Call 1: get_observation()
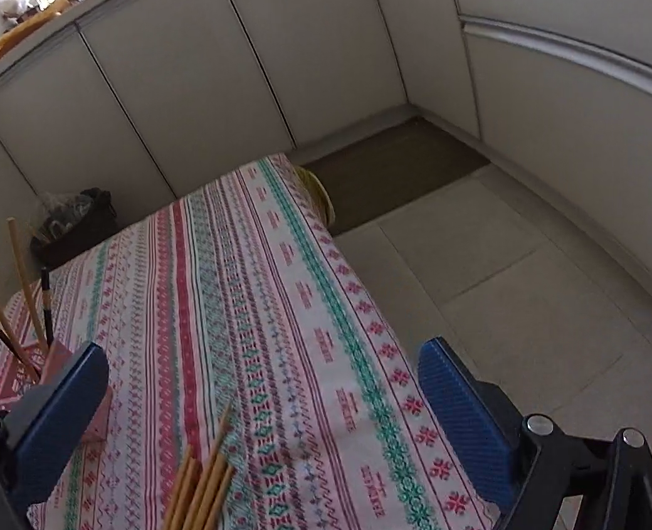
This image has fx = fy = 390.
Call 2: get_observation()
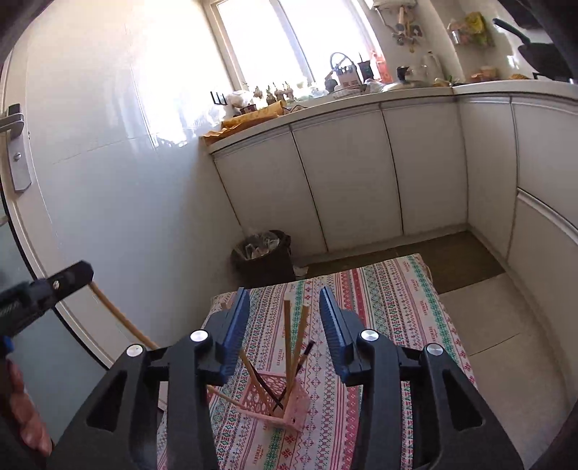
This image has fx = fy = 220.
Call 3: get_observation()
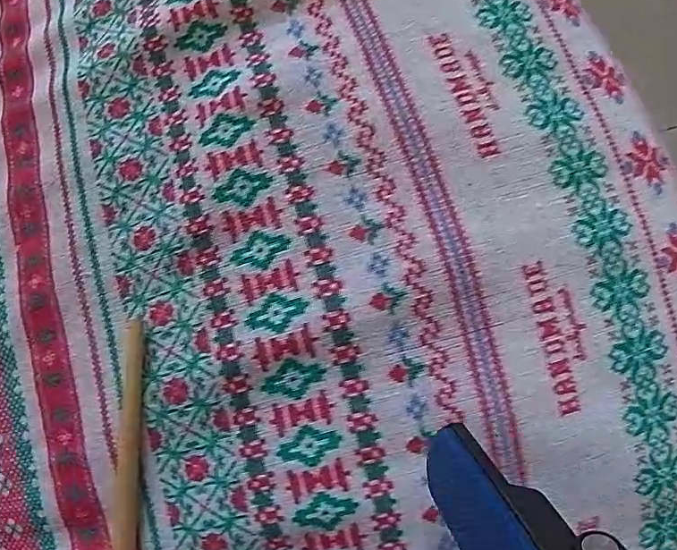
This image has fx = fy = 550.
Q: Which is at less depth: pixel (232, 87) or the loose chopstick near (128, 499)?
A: the loose chopstick near (128, 499)
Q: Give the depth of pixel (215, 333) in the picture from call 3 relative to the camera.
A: 141 millimetres
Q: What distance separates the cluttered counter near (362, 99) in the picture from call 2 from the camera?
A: 737 millimetres
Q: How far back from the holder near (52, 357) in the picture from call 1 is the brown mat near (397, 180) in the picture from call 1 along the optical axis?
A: 736 millimetres
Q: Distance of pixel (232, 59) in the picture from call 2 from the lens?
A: 1234 millimetres
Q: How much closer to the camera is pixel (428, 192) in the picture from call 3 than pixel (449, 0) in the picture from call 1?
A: 509 millimetres
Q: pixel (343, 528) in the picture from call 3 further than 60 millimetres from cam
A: yes
